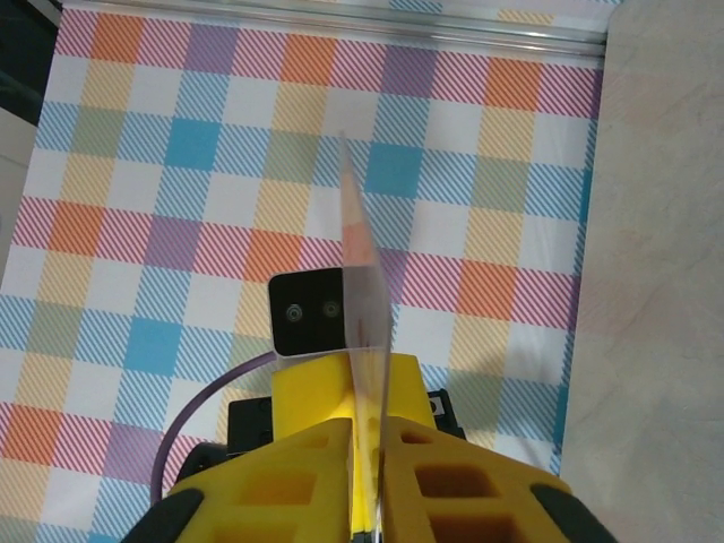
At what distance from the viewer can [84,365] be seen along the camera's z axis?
731 mm

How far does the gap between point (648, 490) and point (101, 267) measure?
81.1 cm

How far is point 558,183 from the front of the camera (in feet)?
2.38

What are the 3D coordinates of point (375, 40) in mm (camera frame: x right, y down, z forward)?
(32, -404, 766)

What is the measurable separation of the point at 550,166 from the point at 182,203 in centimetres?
61.6

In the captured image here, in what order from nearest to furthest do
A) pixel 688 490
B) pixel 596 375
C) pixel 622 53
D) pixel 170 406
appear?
pixel 688 490 < pixel 596 375 < pixel 622 53 < pixel 170 406

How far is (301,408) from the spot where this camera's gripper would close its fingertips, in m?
0.04

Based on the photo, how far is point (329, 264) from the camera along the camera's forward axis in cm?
72.6

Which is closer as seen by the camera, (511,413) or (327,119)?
(511,413)

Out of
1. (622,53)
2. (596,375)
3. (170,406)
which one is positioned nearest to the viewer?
(596,375)

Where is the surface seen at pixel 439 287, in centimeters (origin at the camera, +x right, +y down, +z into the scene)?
(13.3, 2.4, 71.4)

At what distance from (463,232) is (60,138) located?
717mm

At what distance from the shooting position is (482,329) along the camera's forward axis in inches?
27.74

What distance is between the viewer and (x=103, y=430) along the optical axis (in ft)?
2.36

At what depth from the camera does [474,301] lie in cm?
71.0

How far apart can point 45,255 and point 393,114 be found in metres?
0.64

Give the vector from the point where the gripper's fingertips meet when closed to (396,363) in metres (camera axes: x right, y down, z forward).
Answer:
(0.011, -0.006, 0.048)

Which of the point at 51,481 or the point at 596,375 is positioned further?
the point at 51,481

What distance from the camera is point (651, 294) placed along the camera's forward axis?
18.17 inches

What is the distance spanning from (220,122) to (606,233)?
62.8 centimetres

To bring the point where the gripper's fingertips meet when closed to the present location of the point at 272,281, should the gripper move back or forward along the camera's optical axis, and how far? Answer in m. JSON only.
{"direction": "forward", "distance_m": 0.126}

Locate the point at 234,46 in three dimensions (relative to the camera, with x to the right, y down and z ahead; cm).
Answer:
(-21.4, -39.8, 77.6)

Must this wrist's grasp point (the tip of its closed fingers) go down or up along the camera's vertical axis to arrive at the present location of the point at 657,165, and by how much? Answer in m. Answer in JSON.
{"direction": "up", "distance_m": 0.154}

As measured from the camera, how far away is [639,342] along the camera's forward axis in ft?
1.54

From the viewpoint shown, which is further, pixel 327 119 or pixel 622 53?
pixel 327 119

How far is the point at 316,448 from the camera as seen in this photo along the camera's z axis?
79mm

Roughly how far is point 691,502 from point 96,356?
2.619ft
